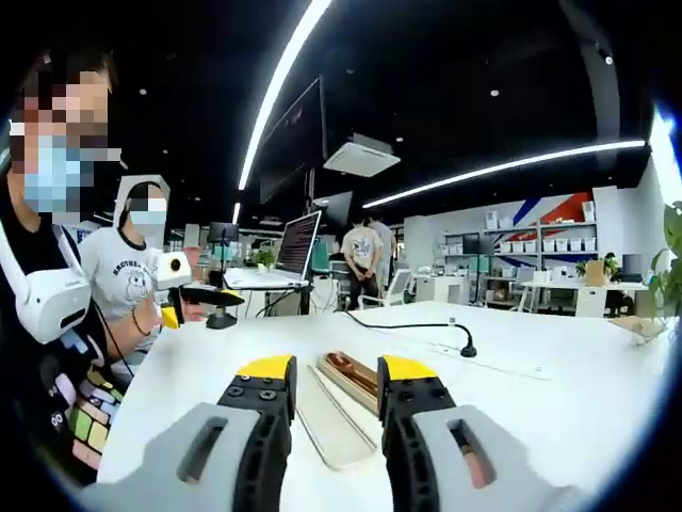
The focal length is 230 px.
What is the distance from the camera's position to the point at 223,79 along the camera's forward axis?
1.588 meters

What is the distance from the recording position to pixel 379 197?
17.164 ft

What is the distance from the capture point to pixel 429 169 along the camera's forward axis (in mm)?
3713

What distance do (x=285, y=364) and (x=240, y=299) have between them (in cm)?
30.7

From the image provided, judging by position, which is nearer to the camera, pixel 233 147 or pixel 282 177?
pixel 282 177

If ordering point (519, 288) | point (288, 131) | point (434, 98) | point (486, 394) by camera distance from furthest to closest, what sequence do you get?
point (519, 288), point (434, 98), point (288, 131), point (486, 394)

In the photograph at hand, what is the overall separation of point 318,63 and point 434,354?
2.411 m

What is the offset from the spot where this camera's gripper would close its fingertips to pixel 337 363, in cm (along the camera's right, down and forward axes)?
(-1.2, 12.4, 21.8)

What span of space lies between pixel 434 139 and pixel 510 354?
10.735 ft

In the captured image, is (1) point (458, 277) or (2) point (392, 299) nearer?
(2) point (392, 299)

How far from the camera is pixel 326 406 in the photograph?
0.243m

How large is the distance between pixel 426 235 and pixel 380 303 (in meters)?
3.980

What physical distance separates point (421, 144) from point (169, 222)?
5761mm

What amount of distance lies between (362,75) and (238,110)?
5.094 ft

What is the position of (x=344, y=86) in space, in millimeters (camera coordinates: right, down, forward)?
(78, -1818, 1935)

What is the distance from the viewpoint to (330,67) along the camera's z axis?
1.647 m

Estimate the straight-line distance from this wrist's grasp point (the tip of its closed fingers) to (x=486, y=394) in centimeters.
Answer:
27.4

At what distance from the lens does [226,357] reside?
35.7 cm

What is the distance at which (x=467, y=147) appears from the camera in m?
2.786

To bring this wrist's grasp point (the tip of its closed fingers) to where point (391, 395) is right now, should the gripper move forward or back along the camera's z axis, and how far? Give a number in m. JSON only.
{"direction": "back", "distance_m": 0.056}

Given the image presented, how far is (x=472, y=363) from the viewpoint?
34.3 cm

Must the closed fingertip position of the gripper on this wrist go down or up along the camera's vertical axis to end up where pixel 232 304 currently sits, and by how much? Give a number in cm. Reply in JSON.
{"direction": "down", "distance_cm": 3.1}

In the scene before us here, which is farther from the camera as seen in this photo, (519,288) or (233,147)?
(519,288)

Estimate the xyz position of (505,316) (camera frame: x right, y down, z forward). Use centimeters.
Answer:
(65.5, 23.7, 67.4)

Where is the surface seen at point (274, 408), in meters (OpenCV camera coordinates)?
(-0.022, 0.054, 0.064)

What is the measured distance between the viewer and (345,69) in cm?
167.1

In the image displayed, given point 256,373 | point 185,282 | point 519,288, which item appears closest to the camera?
point 256,373
